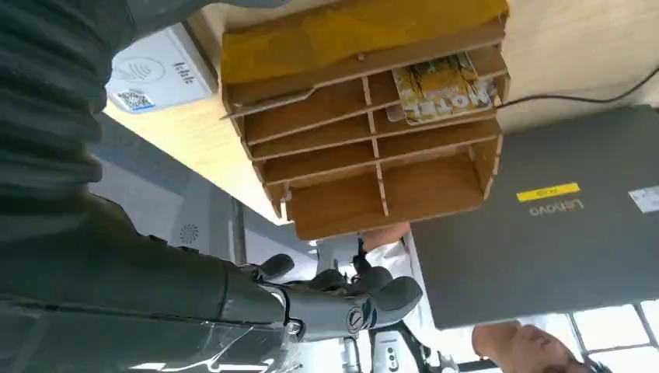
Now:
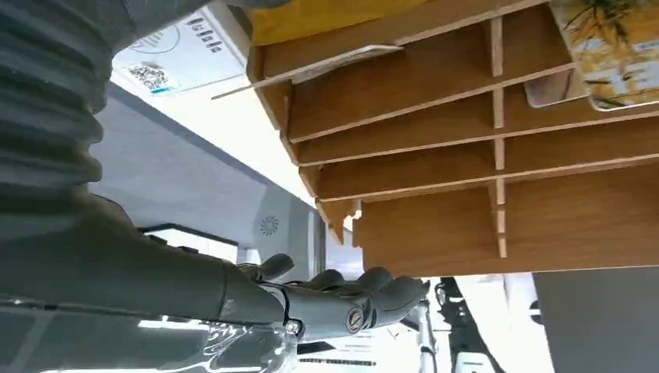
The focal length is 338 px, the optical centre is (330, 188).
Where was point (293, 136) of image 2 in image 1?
[249, 140]
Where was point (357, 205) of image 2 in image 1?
[287, 191]
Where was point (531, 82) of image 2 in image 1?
[388, 107]
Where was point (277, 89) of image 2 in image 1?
[238, 111]
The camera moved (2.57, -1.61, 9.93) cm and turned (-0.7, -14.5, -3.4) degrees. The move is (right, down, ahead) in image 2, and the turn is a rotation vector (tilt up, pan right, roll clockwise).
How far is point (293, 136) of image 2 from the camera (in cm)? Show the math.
In image 1: (249, 140)
Lens distortion: small
With the camera's turn undone = (249, 140) rotated by (0.7, 14.5, 3.4) degrees = (339, 135)
Shift in x = 339 - 293 = 46 px
Pixels from centre = 339 - 330 = 9 px
Depth = (focal length × move right - pixels from centre × move ahead) / shift = (338 × 2.57 - 9 × 9.93) / 46 = (868.66 - 89.37) / 46 = 779.29 / 46 = 16.9 cm
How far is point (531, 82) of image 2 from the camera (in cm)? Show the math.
In image 1: (388, 107)
Lens distortion: small
With the camera's turn undone = (388, 107) rotated by (0.7, 14.5, 3.4) degrees = (488, 102)
Shift in x = 488 - 531 = -43 px
Pixels from centre = 488 - 330 = 158 px
Depth = (focal length × move right - pixels from centre × move ahead) / shift = (338 × 2.57 - 158 × 9.93) / (-43) = (868.66 - 1568.94) / (-43) = -700.28 / (-43) = 16.3 cm
